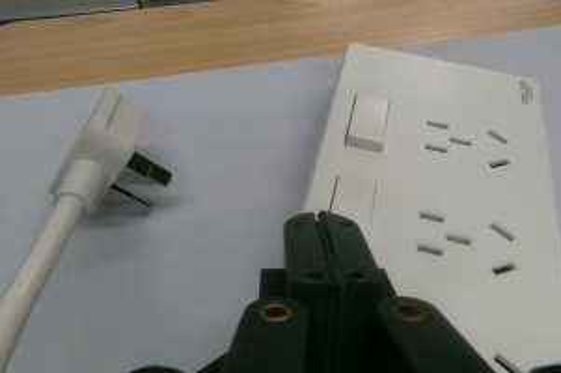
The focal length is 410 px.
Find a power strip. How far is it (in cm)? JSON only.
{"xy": [448, 194], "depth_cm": 14.0}
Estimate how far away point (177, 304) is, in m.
0.14
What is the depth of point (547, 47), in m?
0.23
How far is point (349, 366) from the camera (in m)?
0.08
